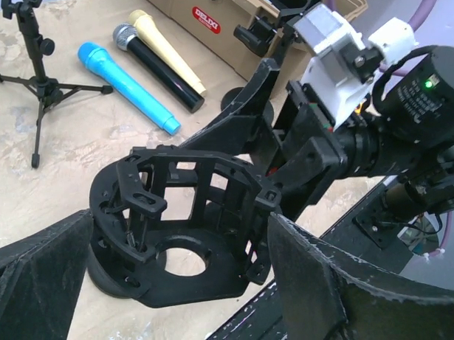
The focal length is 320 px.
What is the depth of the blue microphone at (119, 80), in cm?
59.2
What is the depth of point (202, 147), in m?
0.293
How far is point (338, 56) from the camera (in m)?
0.202
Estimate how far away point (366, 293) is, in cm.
6.3
